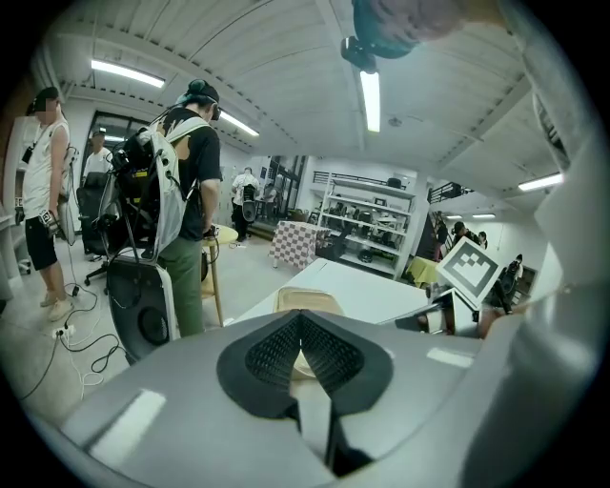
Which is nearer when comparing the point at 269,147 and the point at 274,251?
the point at 274,251

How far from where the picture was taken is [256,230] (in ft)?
13.37

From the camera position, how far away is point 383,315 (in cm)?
33.6

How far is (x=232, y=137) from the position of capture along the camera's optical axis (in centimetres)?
369.2

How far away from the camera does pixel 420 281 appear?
2.15m

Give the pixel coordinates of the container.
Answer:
(308, 300)

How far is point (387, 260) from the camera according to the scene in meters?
3.45

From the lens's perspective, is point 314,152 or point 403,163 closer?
point 403,163

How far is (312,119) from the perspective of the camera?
2443 millimetres

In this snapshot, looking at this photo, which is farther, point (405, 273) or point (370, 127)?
point (405, 273)

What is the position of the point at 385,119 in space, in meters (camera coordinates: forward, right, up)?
(1.862, 1.468, 2.152)

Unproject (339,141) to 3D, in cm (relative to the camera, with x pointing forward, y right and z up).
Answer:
(309.5, 93.5, 249.3)

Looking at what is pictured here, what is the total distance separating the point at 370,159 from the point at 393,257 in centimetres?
263.3

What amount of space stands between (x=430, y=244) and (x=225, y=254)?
7.56 metres

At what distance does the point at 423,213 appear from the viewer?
4.28m

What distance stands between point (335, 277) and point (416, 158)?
162.10 inches

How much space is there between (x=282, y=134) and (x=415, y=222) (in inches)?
155.17

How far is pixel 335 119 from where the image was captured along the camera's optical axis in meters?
2.27
